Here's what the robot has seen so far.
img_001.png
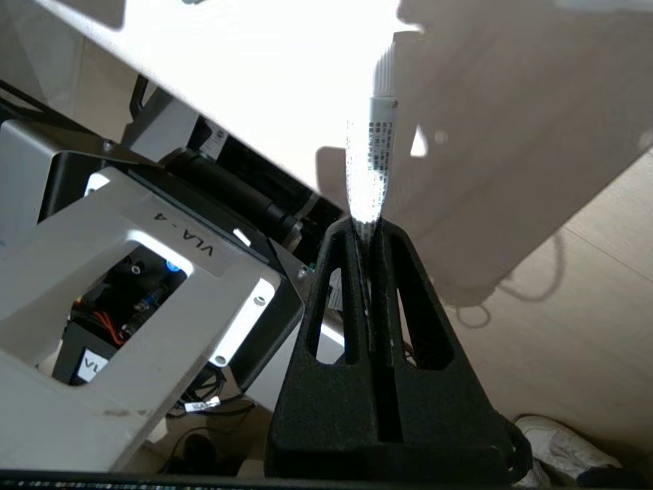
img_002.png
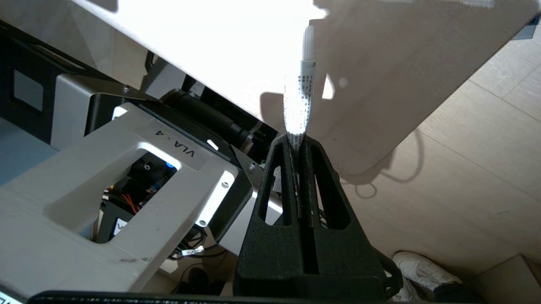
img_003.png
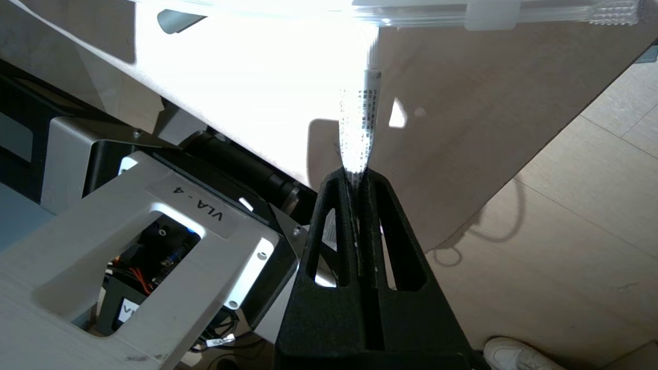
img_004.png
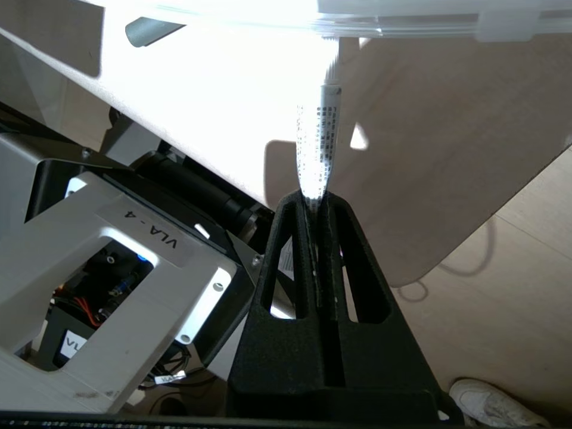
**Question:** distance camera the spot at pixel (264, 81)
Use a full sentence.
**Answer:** As far as I can tell, the spot at pixel (264, 81) is 15.6 centimetres from the camera.

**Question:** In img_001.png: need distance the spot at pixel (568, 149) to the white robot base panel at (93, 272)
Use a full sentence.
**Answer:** The distance separating the spot at pixel (568, 149) and the white robot base panel at (93, 272) is roughly 32.5 centimetres.

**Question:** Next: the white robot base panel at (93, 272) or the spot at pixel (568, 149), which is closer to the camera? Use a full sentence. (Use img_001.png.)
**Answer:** Between the white robot base panel at (93, 272) and the spot at pixel (568, 149), the one closer to the camera is the spot at pixel (568, 149).

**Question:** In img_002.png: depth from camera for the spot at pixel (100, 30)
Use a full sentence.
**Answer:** Along the camera's viewing axis, the spot at pixel (100, 30) is 104.0 centimetres out.

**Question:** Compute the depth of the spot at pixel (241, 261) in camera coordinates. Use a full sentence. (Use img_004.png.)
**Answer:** The spot at pixel (241, 261) lies at roughly 42.1 centimetres from the camera.

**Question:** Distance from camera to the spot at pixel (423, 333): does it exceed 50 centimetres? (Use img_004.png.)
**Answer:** yes

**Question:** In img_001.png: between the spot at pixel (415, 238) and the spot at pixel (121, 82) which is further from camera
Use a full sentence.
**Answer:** In terms of distance to the camera, between the spot at pixel (415, 238) and the spot at pixel (121, 82) the larger belongs to the spot at pixel (121, 82).

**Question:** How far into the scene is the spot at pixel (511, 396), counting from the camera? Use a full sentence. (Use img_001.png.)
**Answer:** The estimated depth of the spot at pixel (511, 396) from the camera is 119.7 centimetres.

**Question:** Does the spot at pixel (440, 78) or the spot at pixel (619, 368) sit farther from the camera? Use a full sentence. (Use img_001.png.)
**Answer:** Between the spot at pixel (440, 78) and the spot at pixel (619, 368), the one lying at greater depth is the spot at pixel (619, 368).

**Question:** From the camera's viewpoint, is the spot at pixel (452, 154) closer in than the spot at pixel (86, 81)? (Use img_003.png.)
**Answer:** yes

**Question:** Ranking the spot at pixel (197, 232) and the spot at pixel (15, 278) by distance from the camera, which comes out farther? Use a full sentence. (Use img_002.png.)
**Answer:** Out of the spot at pixel (197, 232) and the spot at pixel (15, 278), the one further from the camera is the spot at pixel (197, 232).

